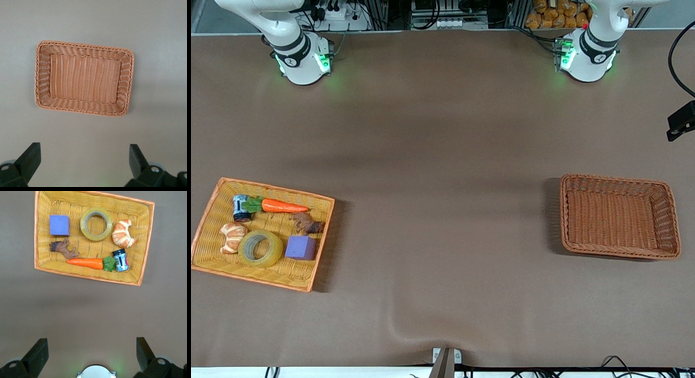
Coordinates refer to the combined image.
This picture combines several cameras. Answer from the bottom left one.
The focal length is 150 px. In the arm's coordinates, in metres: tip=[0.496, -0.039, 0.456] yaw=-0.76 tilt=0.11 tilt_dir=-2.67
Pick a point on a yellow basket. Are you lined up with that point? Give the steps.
Yellow basket: at (93, 277)
Where the gripper would land: (102, 278)
Gap right in the picture ≈ -0.030 m
Gap up in the picture ≈ 0.004 m
Picture right, in the arm's axes = (cos(yaw), sin(yaw)) = (cos(-0.76), sin(-0.76)) = (0.725, -0.689)
Picture up, in the arm's axes = (-sin(yaw), cos(yaw)) = (0.689, 0.725)
Move = gap right * picture right + gap up * picture up = -0.030 * (0.725, -0.689) + 0.004 * (0.689, 0.725) = (-0.019, 0.024) m
Target = tip + move = (0.496, -0.039) + (-0.019, 0.024) = (0.477, -0.015) m
Distance to move = sqrt((-0.019)^2 + 0.024^2) = 0.031 m
Lined up (within 0.02 m)? 0.031 >= 0.02, so no
